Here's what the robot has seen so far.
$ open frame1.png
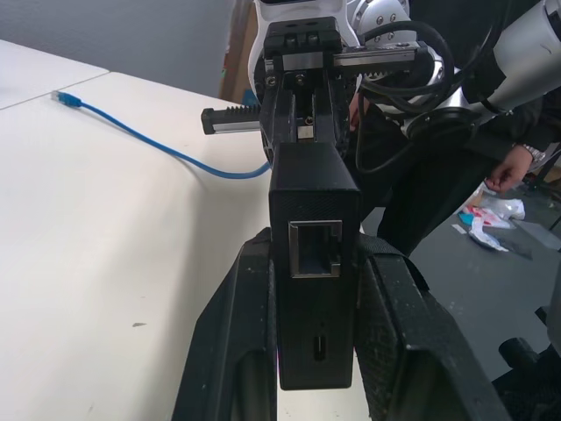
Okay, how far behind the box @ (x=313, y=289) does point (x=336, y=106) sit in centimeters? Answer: 7.2cm
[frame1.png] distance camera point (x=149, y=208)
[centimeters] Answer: 28.2cm
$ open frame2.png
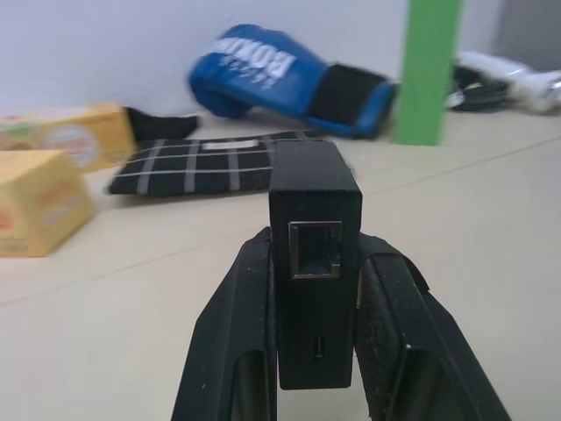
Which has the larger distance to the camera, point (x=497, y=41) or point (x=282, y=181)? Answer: point (x=497, y=41)
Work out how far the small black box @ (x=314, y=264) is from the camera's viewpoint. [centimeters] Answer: 7.7cm
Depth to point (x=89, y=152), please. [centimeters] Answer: 35.6cm
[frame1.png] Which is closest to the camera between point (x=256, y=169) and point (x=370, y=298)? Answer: point (x=370, y=298)
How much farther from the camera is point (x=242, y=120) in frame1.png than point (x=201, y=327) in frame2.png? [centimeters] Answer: 13.8cm
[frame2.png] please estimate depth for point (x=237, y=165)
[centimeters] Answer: 32.0cm
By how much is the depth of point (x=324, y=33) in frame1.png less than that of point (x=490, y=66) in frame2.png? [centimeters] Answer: 32.6cm
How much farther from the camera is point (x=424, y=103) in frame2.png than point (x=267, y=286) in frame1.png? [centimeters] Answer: 31.0cm
